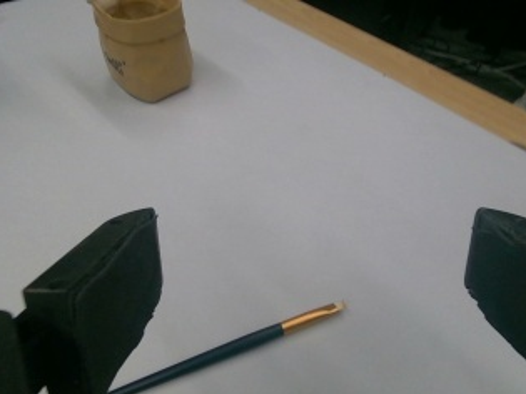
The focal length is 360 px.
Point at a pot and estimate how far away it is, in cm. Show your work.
Position in the image: (146, 50)
Opposite edges: (104, 54), (188, 39)
Span in the image = √((188 - 104)² + (54 - 39)²) = 85 px
Actual span ≈ 7.4 cm
Distance = focal length · actual span / span in the image = 360 · 7.4 / 85 = 31.3 cm
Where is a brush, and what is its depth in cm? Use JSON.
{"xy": [244, 343], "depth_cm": 20.0}
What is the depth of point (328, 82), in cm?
37.9
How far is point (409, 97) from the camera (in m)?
0.37
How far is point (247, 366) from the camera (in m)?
0.20
